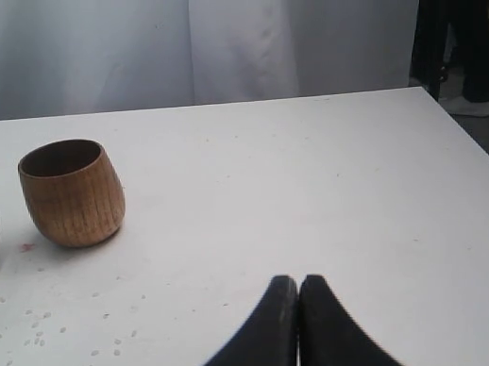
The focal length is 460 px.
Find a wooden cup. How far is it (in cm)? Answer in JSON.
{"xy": [70, 183], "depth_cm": 38.0}
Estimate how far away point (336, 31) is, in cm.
82.7
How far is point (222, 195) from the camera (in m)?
0.484
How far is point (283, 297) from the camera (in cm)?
10.9
